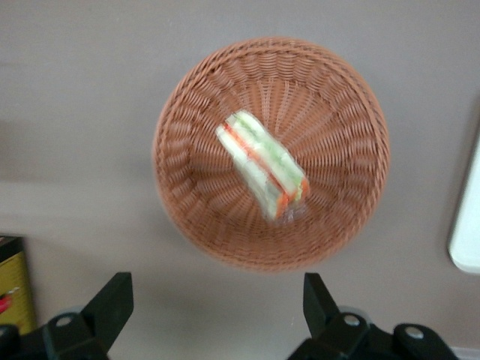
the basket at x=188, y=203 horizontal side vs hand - left
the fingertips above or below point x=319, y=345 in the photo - above
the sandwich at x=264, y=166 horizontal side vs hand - right
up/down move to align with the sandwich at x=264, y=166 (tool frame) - up: 4.5 cm
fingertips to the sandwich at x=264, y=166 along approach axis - 16.3 cm
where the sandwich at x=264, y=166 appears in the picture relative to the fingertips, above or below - above
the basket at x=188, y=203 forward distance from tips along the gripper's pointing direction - 24.3 cm
